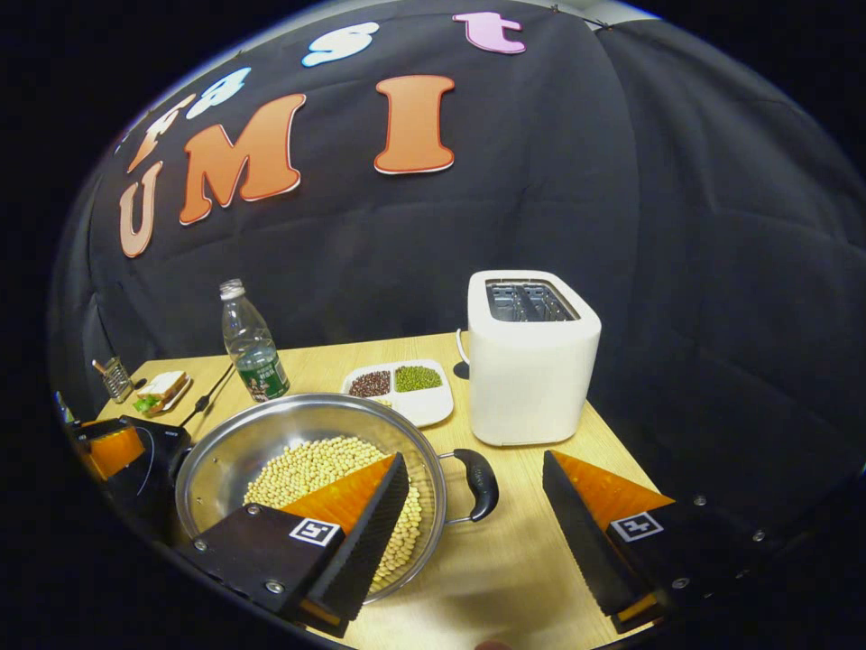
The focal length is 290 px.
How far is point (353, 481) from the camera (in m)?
0.107
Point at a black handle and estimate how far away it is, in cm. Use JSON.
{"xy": [487, 506], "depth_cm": 15.8}
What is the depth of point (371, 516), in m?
0.081
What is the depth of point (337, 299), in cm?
55.9
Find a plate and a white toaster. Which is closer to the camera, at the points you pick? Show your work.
Plate: at (422, 404), depth ≈ 33.8 cm
White toaster: at (535, 326), depth ≈ 22.7 cm
Depths: 22.7 < 33.8
Closer to the camera: white toaster
